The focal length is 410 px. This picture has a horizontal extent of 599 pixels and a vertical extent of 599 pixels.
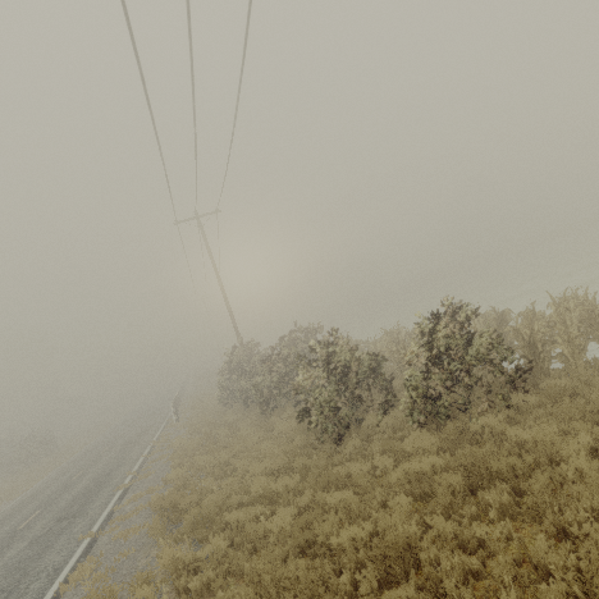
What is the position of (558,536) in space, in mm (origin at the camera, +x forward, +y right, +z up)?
(4877, 3231, -2957)

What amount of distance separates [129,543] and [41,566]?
2406 millimetres

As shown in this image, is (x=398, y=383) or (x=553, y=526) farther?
(x=398, y=383)

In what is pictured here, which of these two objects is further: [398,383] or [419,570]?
[398,383]

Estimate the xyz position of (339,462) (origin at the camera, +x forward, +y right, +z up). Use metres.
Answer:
(9.85, 1.01, -3.96)

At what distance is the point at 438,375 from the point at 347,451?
2887 mm

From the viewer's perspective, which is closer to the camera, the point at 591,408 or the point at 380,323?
the point at 591,408

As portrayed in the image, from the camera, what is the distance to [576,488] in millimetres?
5201

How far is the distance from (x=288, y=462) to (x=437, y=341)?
16.1 ft

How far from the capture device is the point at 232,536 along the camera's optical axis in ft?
27.3

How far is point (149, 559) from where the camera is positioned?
9.06 metres

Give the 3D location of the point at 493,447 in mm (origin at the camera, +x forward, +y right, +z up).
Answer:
(7232, 3551, -2705)

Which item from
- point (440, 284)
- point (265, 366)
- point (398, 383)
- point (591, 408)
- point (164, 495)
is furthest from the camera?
point (440, 284)

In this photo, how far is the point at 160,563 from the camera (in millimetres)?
7262

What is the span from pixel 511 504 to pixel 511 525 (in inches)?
17.8

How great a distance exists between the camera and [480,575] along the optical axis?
16.1 feet

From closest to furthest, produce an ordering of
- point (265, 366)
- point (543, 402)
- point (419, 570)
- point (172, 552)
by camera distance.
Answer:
point (419, 570), point (172, 552), point (543, 402), point (265, 366)

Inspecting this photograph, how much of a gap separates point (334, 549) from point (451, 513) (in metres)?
1.98

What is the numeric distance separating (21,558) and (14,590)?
2.46 meters

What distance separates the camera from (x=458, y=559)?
4991 mm
